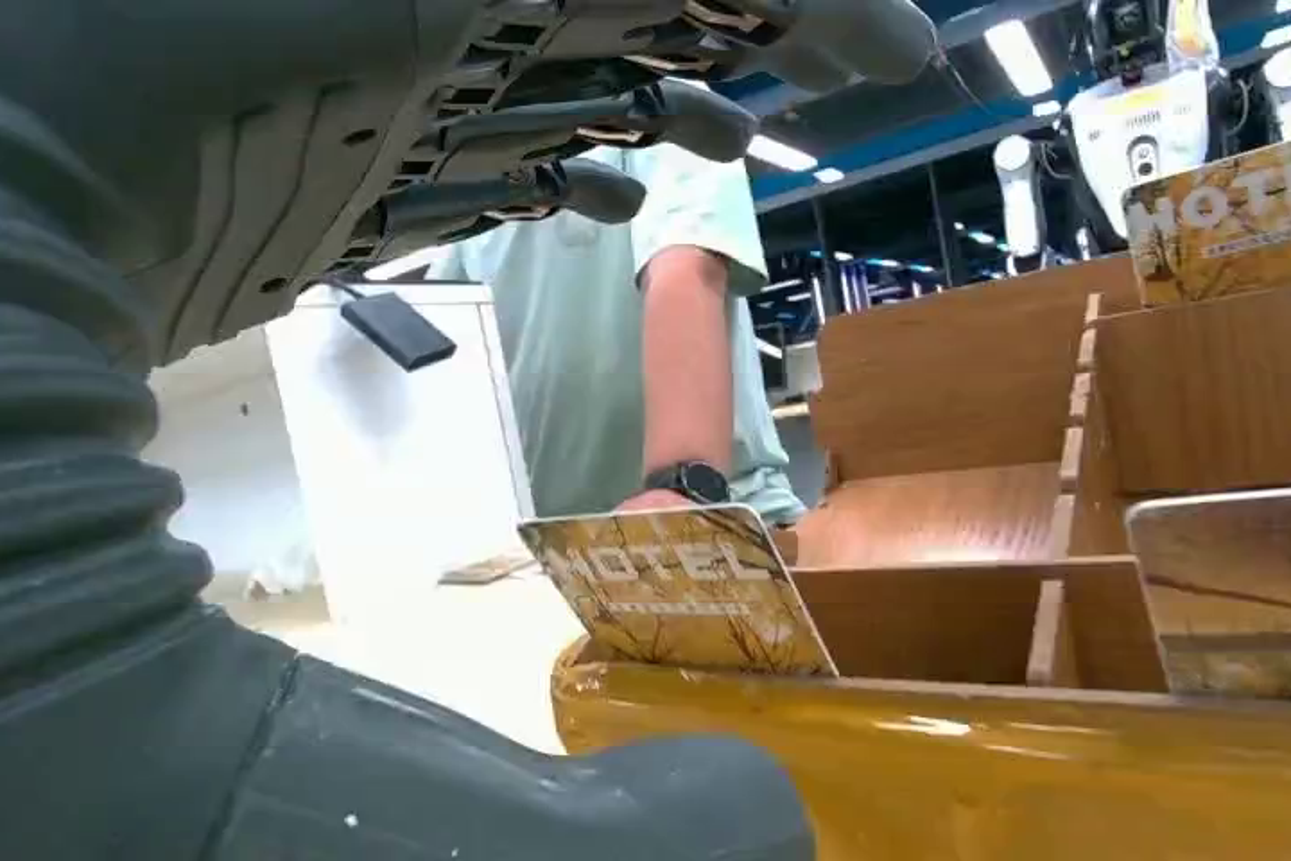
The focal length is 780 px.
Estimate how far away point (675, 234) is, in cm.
77.1
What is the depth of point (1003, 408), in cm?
25.4
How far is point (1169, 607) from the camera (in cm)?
9.5
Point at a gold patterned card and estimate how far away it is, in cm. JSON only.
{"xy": [1275, 216], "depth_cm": 18.6}
